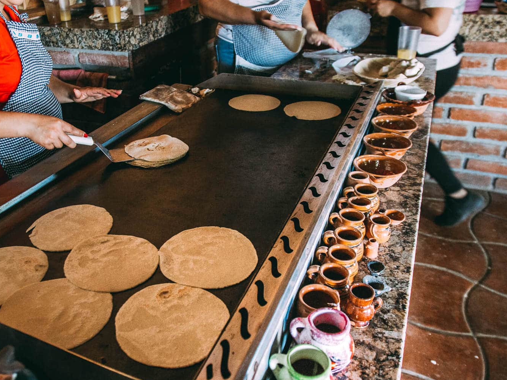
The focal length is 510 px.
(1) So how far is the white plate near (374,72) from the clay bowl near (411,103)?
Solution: About 28.8 centimetres.
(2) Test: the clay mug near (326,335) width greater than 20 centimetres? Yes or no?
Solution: No.
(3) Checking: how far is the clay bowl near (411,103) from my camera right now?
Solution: About 139.2 centimetres.
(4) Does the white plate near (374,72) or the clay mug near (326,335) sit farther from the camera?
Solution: The white plate.
